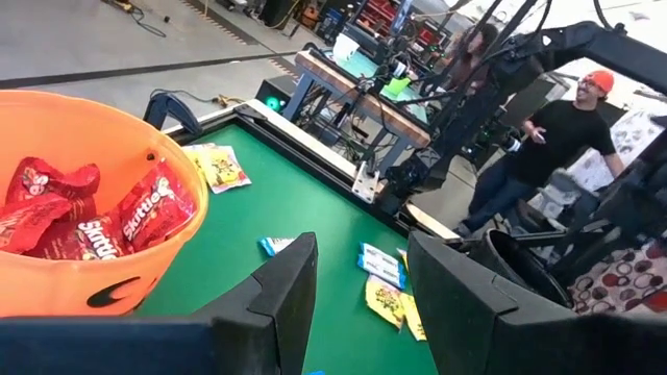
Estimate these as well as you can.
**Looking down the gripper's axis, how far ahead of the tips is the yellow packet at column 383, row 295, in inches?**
12.9 inches

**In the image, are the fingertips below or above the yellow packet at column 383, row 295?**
Above

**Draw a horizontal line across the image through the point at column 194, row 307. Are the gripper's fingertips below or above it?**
Above

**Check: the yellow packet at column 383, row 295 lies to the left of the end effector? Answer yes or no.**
No

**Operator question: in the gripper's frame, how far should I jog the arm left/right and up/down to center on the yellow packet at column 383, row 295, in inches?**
Right 2.4 inches / down 10.5 inches

